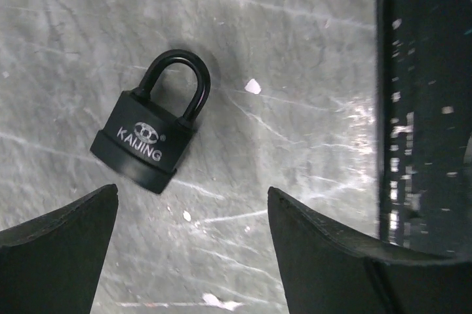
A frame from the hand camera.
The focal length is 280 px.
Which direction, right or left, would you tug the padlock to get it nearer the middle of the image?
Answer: right
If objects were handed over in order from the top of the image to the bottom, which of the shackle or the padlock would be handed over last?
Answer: the padlock
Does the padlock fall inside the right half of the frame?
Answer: no
